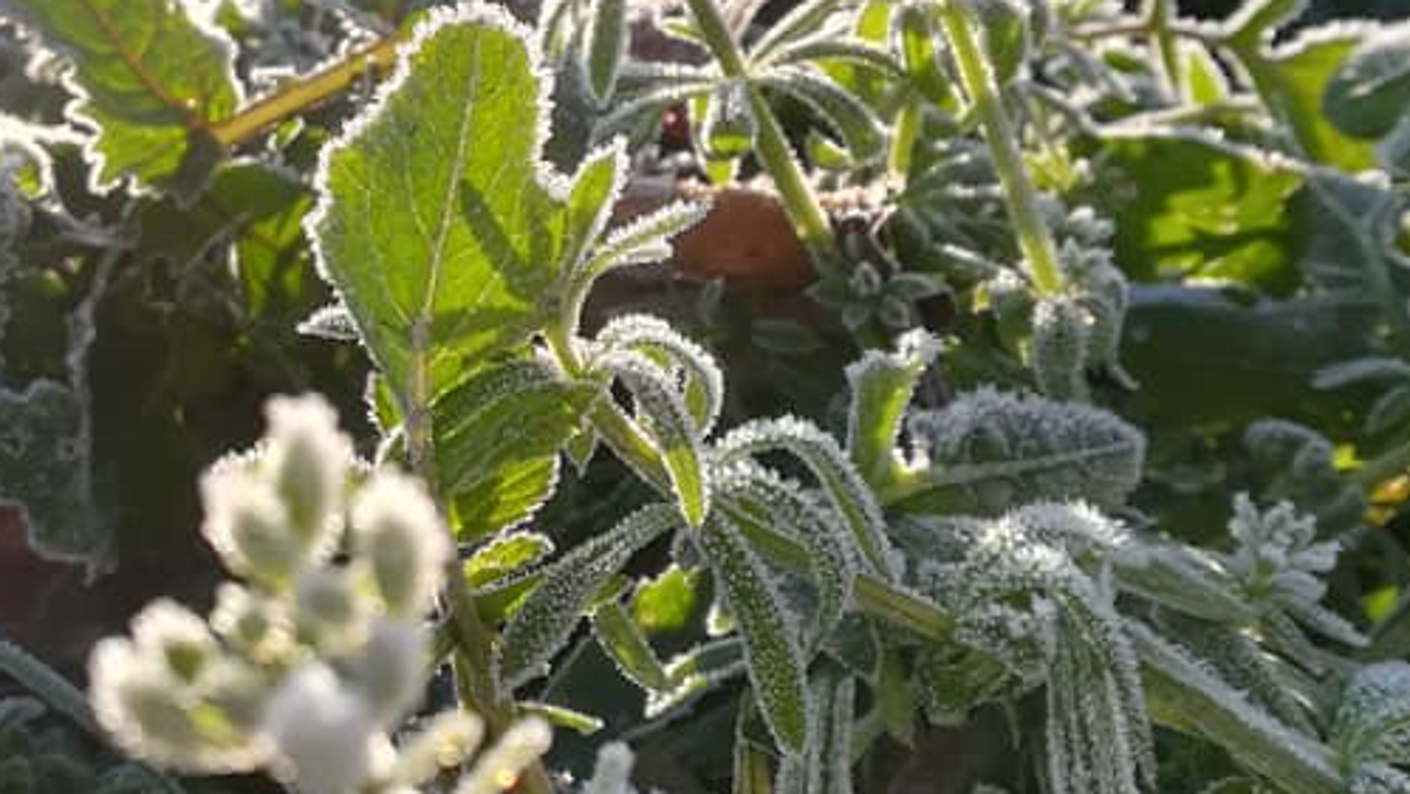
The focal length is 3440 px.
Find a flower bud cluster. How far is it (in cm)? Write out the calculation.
Location: (289, 620)
Edge pixels: (202, 772), (374, 473)
Size in pixels = √((374 - 202)² + (772 - 473)²) = 345 px
Real size ≈ 2.4 cm
Distance from the camera = focal length × real size / size in pixels = 3440 × 2.4 / 345 = 23.9 cm
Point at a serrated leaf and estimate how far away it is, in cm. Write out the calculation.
Location: (445, 210)
Edge pixels: (419, 422), (473, 9)
Size in pixels = √((473 - 419)² + (422 - 9)²) = 417 px
Real size ≈ 3.9 cm
Distance from the camera = focal length × real size / size in pixels = 3440 × 3.9 / 417 = 32.2 cm
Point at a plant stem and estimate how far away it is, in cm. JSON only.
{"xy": [973, 69], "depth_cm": 39.7}
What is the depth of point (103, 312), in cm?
43.4
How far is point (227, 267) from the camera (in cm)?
43.4
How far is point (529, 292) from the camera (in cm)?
32.5
